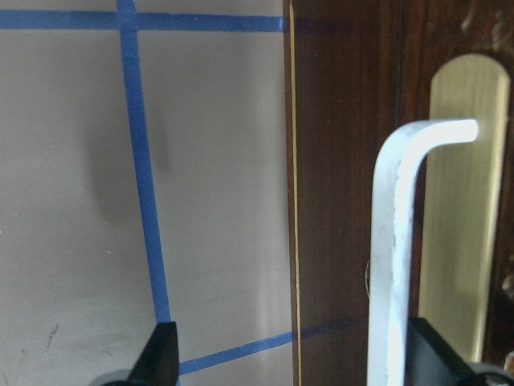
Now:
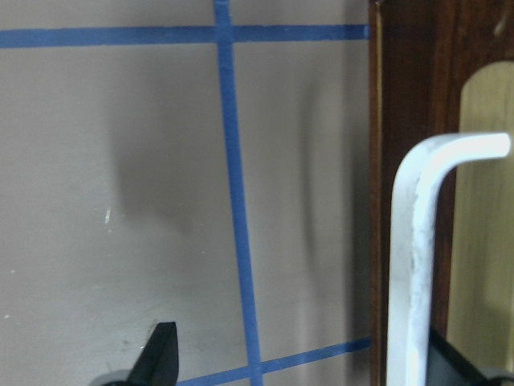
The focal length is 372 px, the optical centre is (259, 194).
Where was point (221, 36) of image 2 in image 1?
[124, 23]
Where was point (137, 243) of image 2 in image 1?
[33, 243]
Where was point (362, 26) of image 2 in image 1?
[276, 19]
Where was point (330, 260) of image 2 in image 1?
[248, 257]
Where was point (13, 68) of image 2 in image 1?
out of view
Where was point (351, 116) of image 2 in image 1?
[266, 111]
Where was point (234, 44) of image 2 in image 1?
[138, 32]
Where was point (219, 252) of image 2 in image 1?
[128, 252]
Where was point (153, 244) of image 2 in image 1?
[52, 245]
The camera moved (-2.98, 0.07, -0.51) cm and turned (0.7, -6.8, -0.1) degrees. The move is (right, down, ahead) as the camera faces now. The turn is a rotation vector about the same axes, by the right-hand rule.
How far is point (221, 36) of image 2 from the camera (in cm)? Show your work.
Same point in image 1: (124, 23)
Lens distortion: small
Without the rotation = (124, 23) rotated by (-0.7, 6.8, 0.1) degrees = (173, 34)
Disparity in x = 173 − 221 = -48 px
Pixels from centre = 173 − 259 = -86 px
Depth = (focal length × move right − pixels from centre × move ahead) ÷ disparity = (372 × (-2.98) − (-86) × (-0.51)) ÷ (-48) = (-1108.56 − 43.86) ÷ (-48) = -1152.42 ÷ (-48) = 24.0 cm
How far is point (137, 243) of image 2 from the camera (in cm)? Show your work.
Same point in image 1: (33, 243)
Lens distortion: small
Without the rotation = (33, 243) rotated by (-0.7, 6.8, 0.1) degrees = (89, 244)
Disparity in x = 89 − 137 = -48 px
Pixels from centre = 89 − 259 = -170 px
Depth = (focal length × move right − pixels from centre × move ahead) ÷ disparity = (372 × (-2.98) − (-170) × (-0.51)) ÷ (-48) = (-1108.56 − 86.7) ÷ (-48) = -1195.26 ÷ (-48) = 24.9 cm
